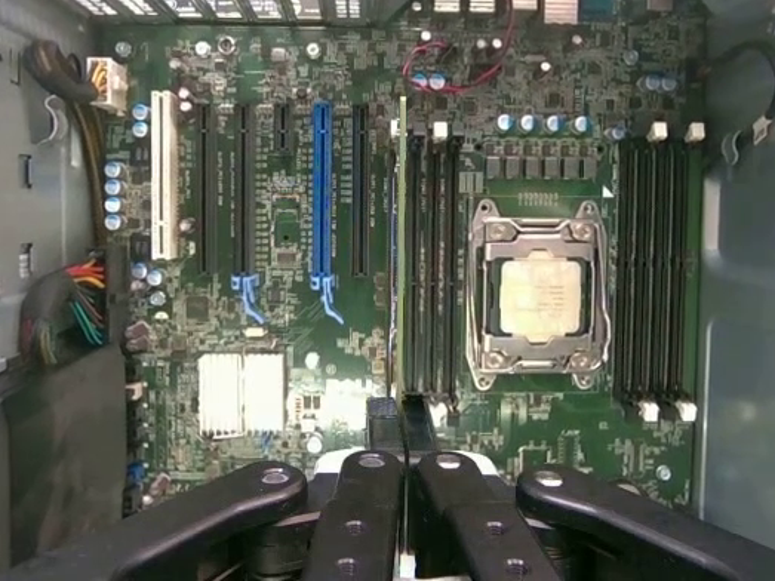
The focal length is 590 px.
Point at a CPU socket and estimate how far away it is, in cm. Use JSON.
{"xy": [537, 288], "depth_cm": 31.0}
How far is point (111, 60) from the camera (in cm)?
28.5
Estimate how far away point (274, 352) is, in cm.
31.3
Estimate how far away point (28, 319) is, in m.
0.242
